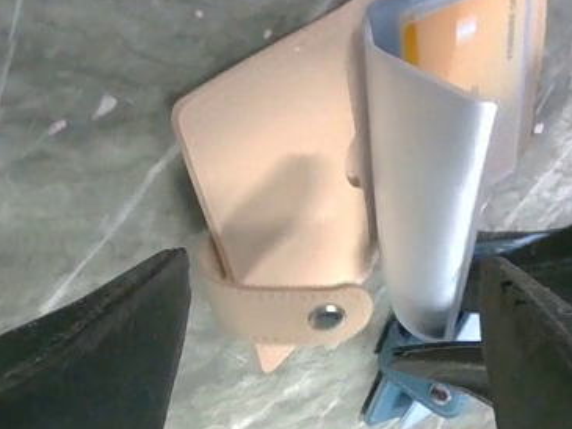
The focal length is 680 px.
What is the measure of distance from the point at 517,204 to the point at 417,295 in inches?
5.34

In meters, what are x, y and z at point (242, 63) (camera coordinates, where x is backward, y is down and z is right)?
(-0.190, -0.042, -0.012)

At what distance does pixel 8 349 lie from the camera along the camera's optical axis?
9.4 cm

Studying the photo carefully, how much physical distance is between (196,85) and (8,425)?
126mm

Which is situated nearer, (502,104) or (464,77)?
(464,77)

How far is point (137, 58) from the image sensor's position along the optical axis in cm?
17.6

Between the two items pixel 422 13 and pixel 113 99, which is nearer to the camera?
pixel 113 99

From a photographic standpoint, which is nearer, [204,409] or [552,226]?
[204,409]

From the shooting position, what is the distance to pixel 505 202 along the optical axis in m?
0.319

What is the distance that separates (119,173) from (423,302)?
0.102m

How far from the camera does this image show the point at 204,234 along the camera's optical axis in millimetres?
220

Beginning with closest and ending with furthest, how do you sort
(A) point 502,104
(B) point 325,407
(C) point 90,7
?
1. (C) point 90,7
2. (A) point 502,104
3. (B) point 325,407

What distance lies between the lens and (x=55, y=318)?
107 mm

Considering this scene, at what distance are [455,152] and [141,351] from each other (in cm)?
10.0

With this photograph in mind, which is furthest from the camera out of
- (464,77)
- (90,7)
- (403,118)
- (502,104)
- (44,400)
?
(502,104)

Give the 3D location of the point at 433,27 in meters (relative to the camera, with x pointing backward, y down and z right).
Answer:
(-0.209, -0.060, 0.047)

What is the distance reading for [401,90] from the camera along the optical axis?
18.5 cm

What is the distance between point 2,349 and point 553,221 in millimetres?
325

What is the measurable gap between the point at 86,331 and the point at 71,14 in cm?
9.0

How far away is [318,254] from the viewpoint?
0.229 m

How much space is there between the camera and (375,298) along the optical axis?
0.971 feet

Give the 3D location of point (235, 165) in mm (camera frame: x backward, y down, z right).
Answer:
(-197, -14, -14)

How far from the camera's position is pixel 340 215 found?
8.93 inches
